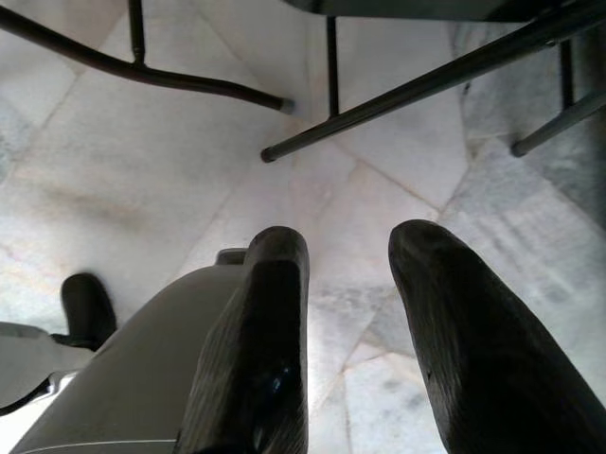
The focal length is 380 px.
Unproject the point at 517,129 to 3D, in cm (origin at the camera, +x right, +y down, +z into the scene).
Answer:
(36.4, -16.0, 64.5)

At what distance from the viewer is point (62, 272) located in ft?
1.998

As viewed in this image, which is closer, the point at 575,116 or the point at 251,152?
the point at 575,116

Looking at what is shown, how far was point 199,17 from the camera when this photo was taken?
2.066 ft

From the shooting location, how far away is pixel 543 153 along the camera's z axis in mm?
646

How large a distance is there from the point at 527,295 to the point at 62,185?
78.8 cm

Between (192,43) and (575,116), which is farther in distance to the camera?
(192,43)

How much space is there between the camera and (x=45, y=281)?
60.8cm

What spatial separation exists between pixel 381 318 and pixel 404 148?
0.282m

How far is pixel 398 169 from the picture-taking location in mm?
633

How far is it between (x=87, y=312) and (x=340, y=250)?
41.1 cm

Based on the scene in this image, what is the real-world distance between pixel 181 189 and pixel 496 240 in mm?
528

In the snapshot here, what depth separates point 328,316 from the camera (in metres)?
0.622

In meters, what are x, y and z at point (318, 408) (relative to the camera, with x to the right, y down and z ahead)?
(0.026, 0.301, 0.620)

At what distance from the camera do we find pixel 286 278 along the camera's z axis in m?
0.072

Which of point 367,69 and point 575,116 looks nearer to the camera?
point 575,116

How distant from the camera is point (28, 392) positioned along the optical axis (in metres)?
0.588

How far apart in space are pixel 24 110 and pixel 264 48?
0.402 m

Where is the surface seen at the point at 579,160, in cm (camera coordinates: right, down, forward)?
(47.4, -10.7, 64.9)

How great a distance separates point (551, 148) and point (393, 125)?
10.84 inches

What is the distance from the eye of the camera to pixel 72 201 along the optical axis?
0.613 m
